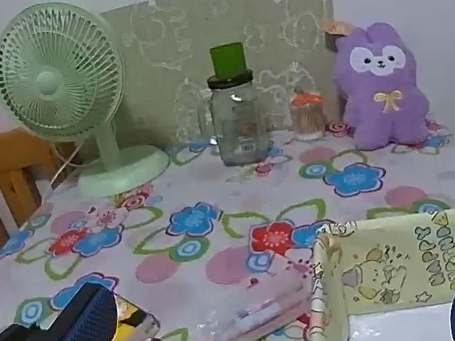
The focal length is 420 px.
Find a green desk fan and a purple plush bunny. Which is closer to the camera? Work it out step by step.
Green desk fan: at (56, 56), depth ≈ 50.3 cm
Purple plush bunny: at (374, 65), depth ≈ 63.6 cm
Comparison: 50.3 < 63.6
Closer: green desk fan
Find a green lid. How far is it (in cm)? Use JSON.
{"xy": [227, 59], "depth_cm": 60.8}
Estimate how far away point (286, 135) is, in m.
0.748
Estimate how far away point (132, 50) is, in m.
0.727
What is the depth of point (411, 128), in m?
0.622
